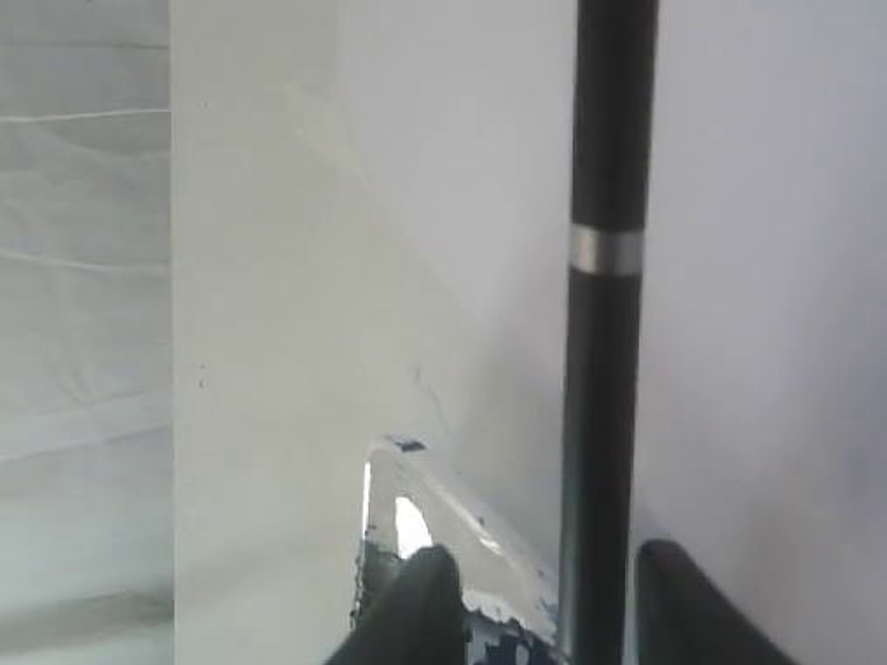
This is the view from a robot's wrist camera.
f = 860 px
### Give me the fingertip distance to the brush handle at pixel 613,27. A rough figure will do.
3in

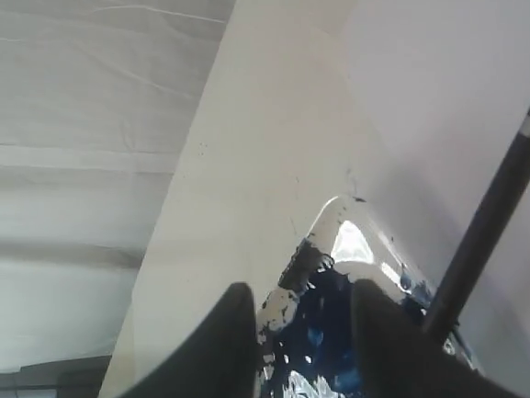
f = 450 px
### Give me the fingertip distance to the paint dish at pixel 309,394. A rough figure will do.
8in

